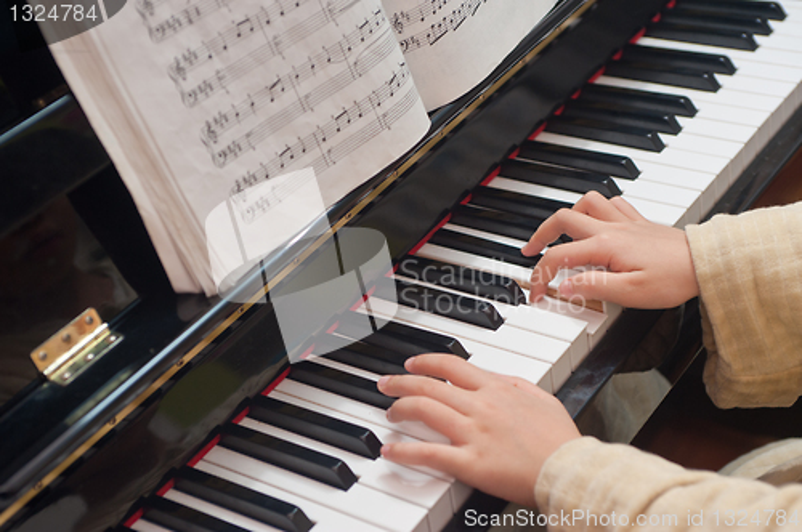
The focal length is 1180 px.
Say whether the white piano key seen at (x=488, y=337) is located less than 1000 mm from the camera that shot this. (yes/no) Yes.
Say whether the black piano key seen at (x=287, y=455) is located less than 290 mm from the camera that shot this. (yes/no) No.
Say whether the surface at (x=12, y=135) is located less than 400 mm from the camera that shot this. (yes/no) No.
Say whether the surface at (x=79, y=191) is located less than 520 mm from the camera that shot this. (yes/no) No.
